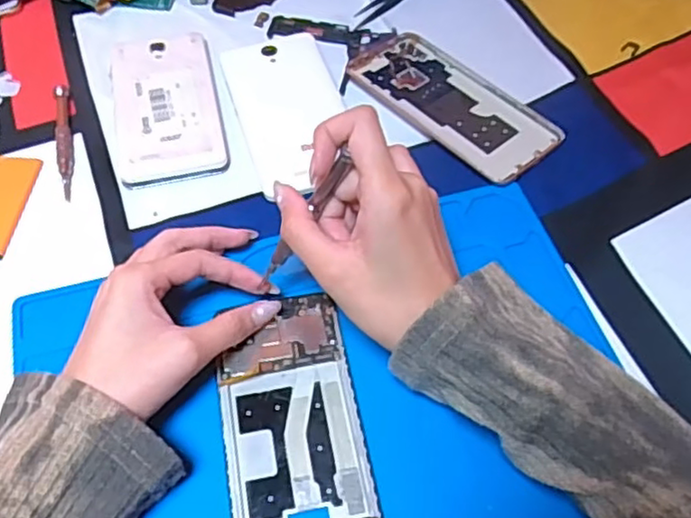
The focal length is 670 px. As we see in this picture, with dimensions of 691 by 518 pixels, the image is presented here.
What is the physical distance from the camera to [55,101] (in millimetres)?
488

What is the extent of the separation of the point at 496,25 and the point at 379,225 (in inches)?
12.00

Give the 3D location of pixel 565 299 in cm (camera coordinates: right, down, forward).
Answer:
(12.9, 2.4, 39.3)

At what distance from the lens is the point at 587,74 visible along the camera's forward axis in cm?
50.4

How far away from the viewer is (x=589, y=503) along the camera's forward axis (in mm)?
302

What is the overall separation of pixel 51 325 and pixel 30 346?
16mm

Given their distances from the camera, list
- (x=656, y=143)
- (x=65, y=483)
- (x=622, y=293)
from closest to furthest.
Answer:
(x=65, y=483), (x=622, y=293), (x=656, y=143)

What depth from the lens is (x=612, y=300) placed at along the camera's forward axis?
0.39 meters

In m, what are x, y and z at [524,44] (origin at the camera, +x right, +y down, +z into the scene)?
(0.139, -0.167, 0.522)

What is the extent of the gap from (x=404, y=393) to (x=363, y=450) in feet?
0.13

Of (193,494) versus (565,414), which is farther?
(193,494)

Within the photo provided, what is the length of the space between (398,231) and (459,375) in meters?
0.07

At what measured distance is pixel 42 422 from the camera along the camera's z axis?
299 mm

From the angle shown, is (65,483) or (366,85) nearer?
(65,483)

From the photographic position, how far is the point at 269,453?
34.2 centimetres

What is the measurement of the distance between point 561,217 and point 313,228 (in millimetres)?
183

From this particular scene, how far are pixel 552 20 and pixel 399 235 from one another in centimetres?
32.5

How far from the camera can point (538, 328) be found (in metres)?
0.35

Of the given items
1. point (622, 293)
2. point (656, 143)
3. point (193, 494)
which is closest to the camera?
point (193, 494)

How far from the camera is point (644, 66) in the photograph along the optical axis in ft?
1.66

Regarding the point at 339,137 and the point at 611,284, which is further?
the point at 611,284

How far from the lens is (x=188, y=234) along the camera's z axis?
38.4cm

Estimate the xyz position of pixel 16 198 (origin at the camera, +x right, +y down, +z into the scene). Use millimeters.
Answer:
(-217, -40, 441)
